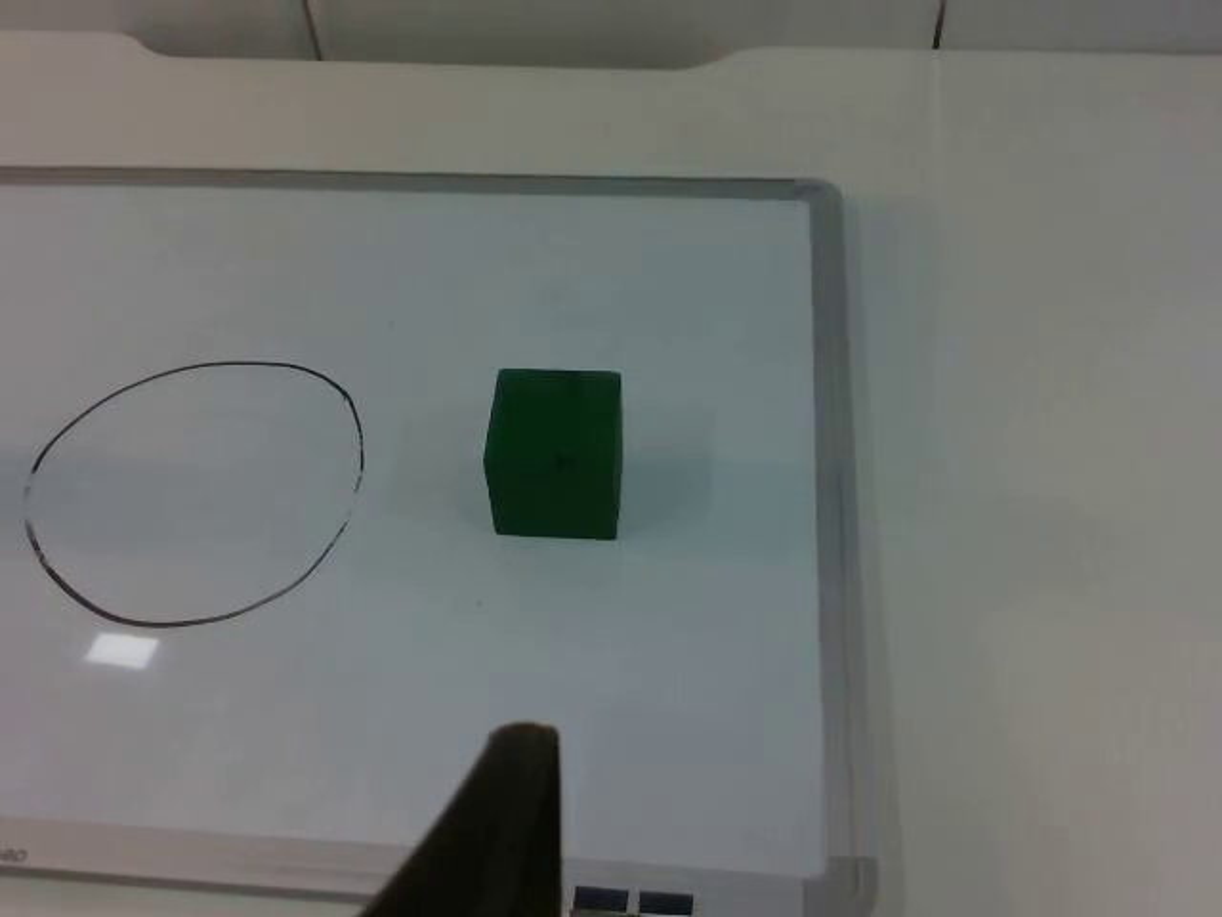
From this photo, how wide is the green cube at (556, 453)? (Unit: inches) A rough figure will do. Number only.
2
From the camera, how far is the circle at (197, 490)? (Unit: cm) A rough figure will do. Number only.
49
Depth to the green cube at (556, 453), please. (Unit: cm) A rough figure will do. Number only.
42
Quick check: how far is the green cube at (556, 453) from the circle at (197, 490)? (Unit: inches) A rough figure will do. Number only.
7
